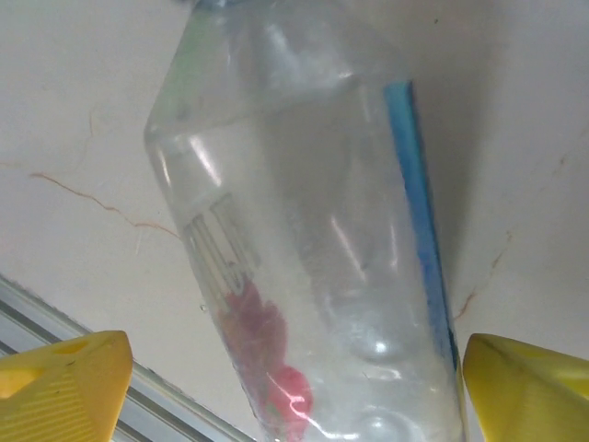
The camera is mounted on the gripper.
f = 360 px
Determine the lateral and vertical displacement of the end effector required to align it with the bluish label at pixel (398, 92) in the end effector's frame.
Right 28 mm, up 59 mm
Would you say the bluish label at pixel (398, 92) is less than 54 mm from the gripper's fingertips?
No
